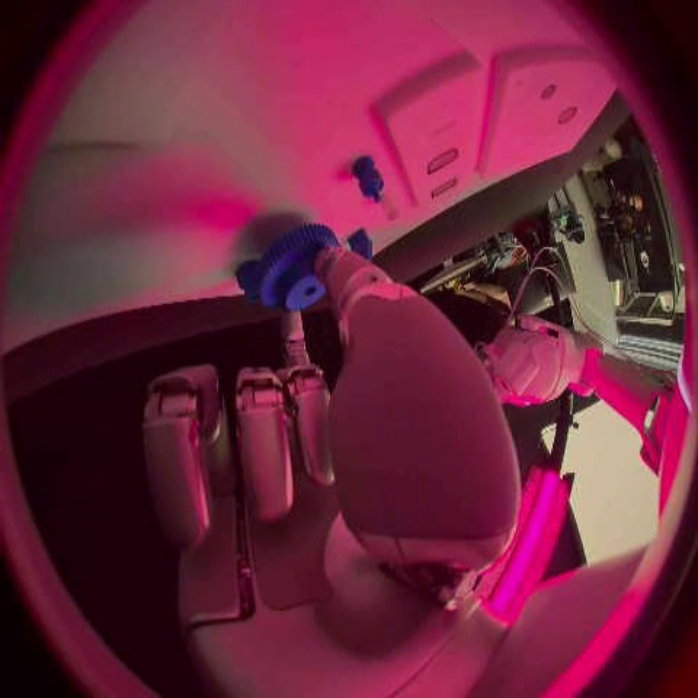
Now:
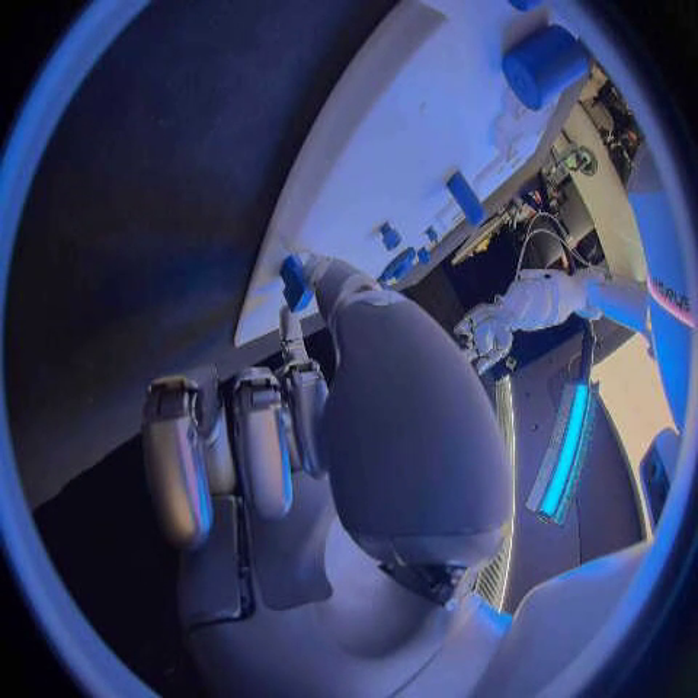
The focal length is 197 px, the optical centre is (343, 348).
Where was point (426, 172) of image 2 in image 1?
out of view
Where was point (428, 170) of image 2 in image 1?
out of view
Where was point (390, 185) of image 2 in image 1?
out of view
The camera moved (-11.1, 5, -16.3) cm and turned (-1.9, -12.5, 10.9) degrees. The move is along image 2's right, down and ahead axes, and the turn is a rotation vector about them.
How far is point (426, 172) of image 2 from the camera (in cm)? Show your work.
Match in image 1: out of view, so can't triangulate
Depth by eye: about 10.1 cm
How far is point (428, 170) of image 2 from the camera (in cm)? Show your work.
Match in image 1: out of view, so can't triangulate
Depth by eye: about 10.0 cm
